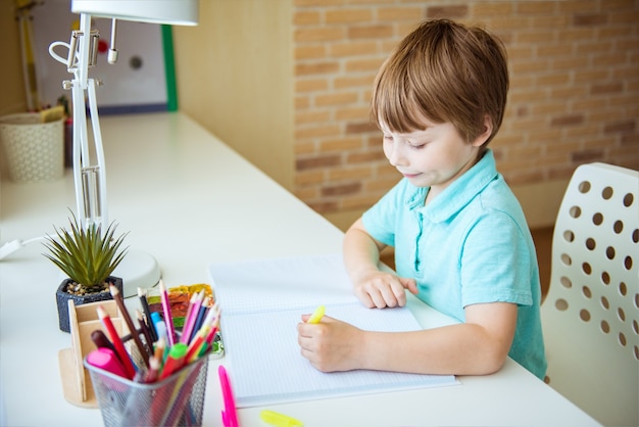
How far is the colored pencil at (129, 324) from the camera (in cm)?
64.0
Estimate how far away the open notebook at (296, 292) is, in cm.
90.2
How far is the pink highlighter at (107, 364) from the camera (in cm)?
62.1
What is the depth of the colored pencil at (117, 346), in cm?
63.5
